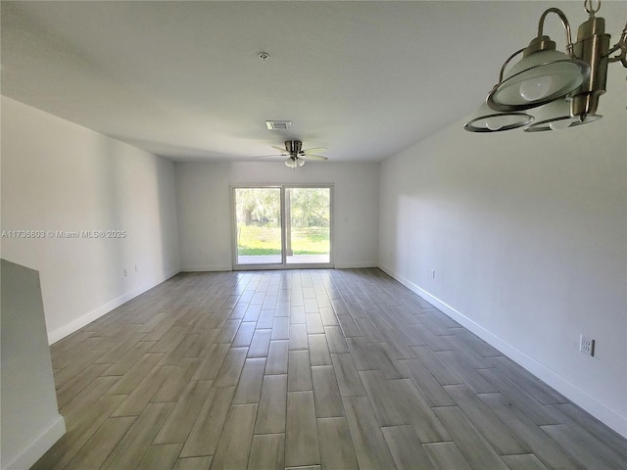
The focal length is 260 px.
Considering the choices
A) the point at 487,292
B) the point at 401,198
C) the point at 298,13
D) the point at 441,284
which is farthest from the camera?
the point at 401,198

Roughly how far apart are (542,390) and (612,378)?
46 centimetres

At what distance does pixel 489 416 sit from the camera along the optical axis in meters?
1.74

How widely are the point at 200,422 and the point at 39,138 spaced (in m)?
3.15

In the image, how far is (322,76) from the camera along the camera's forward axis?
6.62 feet

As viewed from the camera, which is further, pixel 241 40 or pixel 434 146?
pixel 434 146

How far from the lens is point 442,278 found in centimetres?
354

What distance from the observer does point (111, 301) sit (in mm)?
3652

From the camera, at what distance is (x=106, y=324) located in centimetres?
319

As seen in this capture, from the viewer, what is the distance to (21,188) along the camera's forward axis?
2.46m

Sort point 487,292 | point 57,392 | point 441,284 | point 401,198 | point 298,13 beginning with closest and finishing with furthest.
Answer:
point 298,13 < point 57,392 < point 487,292 < point 441,284 < point 401,198

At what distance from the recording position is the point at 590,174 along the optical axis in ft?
5.78

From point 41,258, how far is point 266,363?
8.36ft

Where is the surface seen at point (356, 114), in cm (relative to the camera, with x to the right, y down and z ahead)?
(47, -132, 283)

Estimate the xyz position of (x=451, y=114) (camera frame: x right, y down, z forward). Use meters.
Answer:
(1.52, -1.33, 2.86)

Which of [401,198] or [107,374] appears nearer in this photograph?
[107,374]

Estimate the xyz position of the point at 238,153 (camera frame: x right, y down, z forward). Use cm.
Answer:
(-137, -150, 474)

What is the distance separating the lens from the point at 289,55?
174cm

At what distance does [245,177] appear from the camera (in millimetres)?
5746

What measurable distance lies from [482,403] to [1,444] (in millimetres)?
2819

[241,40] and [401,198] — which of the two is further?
[401,198]

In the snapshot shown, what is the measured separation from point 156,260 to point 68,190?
2.17 meters

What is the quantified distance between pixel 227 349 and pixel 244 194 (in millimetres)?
3903
